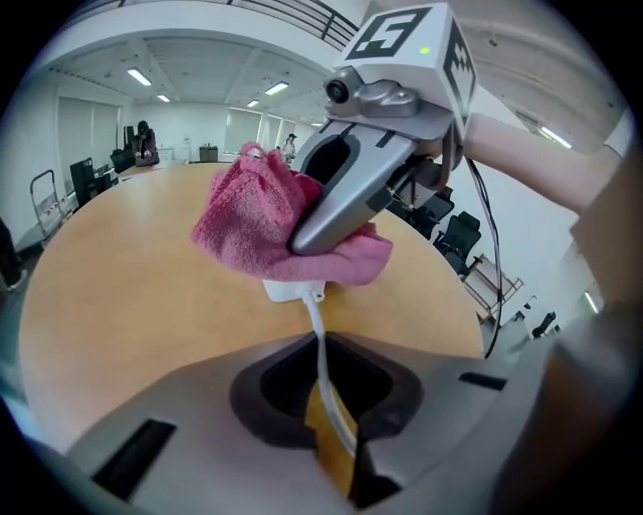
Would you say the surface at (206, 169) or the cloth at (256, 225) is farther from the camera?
It's the surface at (206, 169).
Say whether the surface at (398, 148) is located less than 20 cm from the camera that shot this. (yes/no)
yes
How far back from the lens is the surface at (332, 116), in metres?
It's about 0.116 m away.
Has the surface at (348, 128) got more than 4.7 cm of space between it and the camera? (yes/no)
yes
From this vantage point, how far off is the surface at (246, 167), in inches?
I'd estimate 2.7 in.
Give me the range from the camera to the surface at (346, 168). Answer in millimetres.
Roughly 99 mm.
